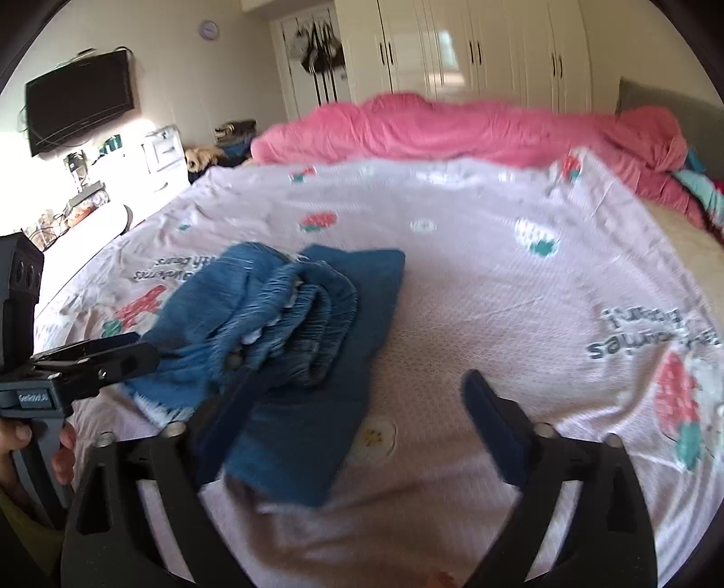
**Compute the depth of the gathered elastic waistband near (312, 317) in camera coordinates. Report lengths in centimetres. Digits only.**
19.4

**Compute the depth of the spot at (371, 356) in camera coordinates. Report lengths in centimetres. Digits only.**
18.9

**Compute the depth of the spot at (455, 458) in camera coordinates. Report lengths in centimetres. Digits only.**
12.9

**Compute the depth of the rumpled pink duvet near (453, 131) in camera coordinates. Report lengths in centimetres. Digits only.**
61.0

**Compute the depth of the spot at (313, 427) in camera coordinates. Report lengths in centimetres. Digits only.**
14.3

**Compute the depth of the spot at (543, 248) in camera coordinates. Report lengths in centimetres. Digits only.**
27.1

